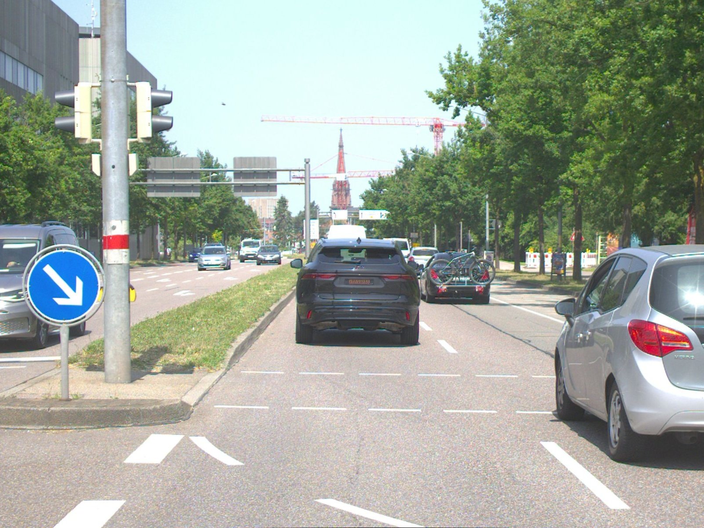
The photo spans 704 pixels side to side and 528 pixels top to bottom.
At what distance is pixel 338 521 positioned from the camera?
8.28 metres

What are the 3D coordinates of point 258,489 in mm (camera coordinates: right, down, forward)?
(-572, 1373, 9252)

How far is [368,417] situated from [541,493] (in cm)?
408

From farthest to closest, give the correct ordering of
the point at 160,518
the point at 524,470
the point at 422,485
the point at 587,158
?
1. the point at 587,158
2. the point at 524,470
3. the point at 422,485
4. the point at 160,518

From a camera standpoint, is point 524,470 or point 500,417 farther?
point 500,417

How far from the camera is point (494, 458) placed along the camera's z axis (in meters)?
11.0

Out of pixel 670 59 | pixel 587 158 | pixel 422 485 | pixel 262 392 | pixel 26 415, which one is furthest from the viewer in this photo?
pixel 587 158

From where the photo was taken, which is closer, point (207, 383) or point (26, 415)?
point (26, 415)

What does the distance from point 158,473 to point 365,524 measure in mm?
2150

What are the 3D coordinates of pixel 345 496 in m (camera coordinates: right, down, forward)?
(-0.04, 1.41, 9.22)

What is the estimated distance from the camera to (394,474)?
10.00m

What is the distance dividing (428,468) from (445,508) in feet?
5.14

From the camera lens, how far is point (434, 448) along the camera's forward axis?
11.5m

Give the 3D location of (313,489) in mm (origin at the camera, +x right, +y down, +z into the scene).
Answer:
(-236, 1399, 9417)

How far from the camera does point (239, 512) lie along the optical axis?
28.0ft

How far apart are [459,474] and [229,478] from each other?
5.16 ft

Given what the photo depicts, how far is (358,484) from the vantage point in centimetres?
965

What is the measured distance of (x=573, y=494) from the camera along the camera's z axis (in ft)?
30.9

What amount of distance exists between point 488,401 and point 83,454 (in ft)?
18.0

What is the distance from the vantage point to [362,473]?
10.0 meters

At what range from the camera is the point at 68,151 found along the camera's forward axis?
253 ft

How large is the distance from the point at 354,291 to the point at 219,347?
386 centimetres

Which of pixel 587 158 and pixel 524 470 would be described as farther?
pixel 587 158
